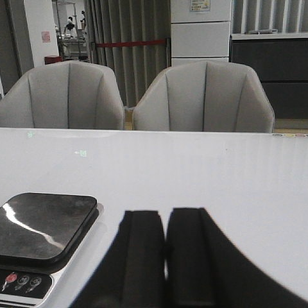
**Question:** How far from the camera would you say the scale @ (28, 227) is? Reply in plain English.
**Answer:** About 41.3cm from the camera.

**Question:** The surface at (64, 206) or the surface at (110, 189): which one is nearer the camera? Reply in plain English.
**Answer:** Looks like the surface at (64, 206).

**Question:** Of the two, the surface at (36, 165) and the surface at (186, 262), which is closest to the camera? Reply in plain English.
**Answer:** The surface at (186, 262) is in front.

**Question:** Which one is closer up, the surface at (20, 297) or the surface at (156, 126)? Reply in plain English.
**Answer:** Closer: the surface at (20, 297)

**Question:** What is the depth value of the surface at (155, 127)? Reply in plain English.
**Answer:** Its depth is about 113.6cm.

